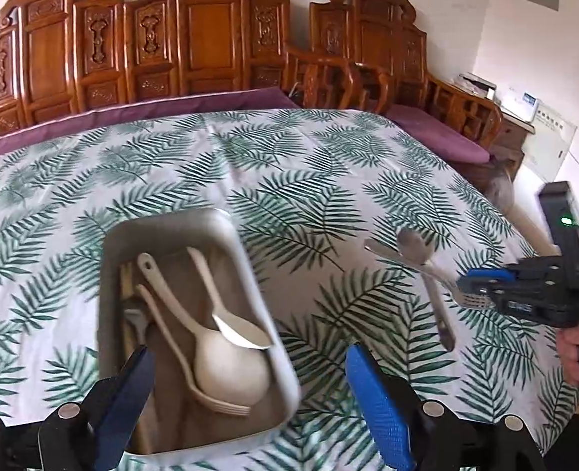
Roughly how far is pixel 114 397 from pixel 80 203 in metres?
0.383

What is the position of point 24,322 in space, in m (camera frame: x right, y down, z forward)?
(-0.257, 0.079, 0.207)

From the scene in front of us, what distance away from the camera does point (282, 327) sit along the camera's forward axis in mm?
261

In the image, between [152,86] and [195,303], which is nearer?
[195,303]

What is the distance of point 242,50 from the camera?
113.1 centimetres

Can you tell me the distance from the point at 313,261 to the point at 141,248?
0.586 feet

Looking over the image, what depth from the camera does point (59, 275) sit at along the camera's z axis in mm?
260

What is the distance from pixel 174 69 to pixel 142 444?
128.9 centimetres

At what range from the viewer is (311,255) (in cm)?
33.5

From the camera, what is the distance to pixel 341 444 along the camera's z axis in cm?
18.6

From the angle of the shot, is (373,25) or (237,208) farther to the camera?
(373,25)

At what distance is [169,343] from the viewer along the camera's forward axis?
0.215 meters

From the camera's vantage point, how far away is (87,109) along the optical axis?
1.002 metres

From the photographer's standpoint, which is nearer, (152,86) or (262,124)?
(262,124)

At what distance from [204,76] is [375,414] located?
133.0cm

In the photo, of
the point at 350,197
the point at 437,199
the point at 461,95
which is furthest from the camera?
the point at 461,95

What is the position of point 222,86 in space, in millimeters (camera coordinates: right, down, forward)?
(-264, -642, 1182)

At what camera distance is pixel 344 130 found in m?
0.660

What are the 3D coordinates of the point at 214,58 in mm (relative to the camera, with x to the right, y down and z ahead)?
(-288, -755, 1112)

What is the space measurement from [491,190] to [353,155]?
143.8 centimetres

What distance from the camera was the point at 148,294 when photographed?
9.67 inches

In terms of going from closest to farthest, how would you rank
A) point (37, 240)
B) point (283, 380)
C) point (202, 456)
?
point (202, 456)
point (283, 380)
point (37, 240)

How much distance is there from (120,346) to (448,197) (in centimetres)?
54.0
